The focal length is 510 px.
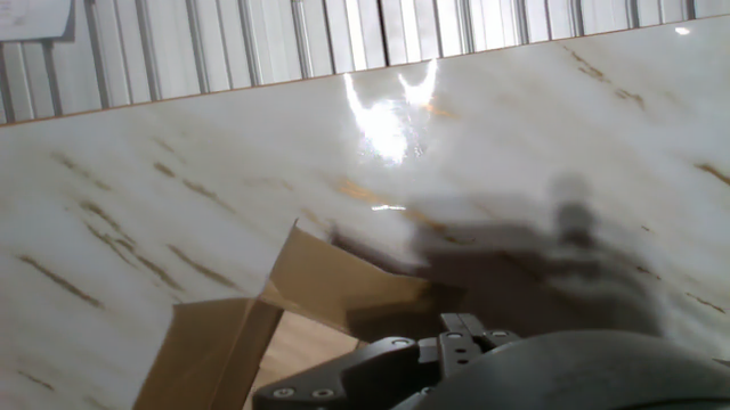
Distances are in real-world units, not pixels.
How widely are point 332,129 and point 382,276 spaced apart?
0.201m

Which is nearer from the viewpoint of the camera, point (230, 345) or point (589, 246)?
point (230, 345)

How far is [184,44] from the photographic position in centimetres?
44.6

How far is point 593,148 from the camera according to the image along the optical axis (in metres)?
0.430

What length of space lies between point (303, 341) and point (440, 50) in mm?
260

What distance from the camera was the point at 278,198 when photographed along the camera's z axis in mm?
449

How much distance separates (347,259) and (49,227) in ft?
1.089

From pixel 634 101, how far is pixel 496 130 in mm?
113

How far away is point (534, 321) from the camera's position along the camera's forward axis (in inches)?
17.38

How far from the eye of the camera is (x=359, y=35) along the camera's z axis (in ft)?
1.433

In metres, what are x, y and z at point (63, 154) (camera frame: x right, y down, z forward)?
(-0.273, -0.047, 0.458)

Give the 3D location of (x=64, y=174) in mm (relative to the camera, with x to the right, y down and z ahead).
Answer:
(-273, -29, 459)

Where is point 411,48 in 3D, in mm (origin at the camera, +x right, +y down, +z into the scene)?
(33, -134, 435)

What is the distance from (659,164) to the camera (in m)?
0.427

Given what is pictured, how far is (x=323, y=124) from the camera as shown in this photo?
1.452 feet

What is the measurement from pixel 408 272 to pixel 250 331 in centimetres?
15.8

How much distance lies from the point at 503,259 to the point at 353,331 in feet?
0.617

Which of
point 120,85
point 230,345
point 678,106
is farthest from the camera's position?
point 120,85

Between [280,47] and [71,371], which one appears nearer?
[280,47]

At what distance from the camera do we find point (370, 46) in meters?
0.437

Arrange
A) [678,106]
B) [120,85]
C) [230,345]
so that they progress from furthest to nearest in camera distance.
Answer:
1. [120,85]
2. [678,106]
3. [230,345]

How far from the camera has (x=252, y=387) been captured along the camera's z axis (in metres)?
0.405
